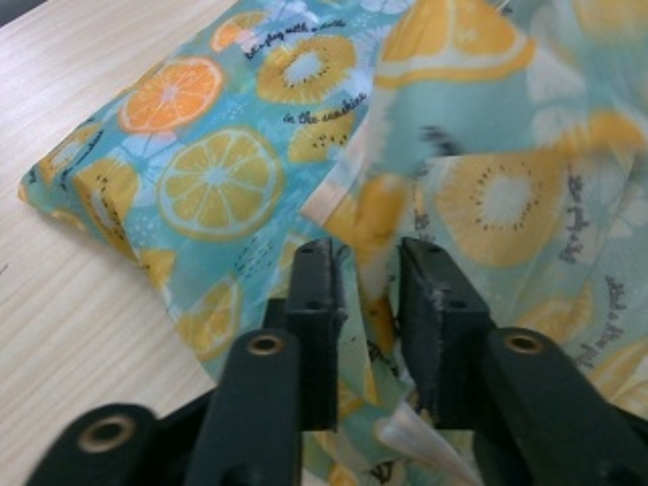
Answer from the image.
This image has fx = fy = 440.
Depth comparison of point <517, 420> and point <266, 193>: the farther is point <266, 193>.
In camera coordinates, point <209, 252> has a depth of 16.4 centimeters.
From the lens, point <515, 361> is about 6.3 centimeters away.
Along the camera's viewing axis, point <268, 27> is 21.0 centimeters out.
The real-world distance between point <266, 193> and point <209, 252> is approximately 3.1 centimeters.
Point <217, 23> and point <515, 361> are 21.8 centimeters apart.
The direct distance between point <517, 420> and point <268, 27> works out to 20.5 centimeters.
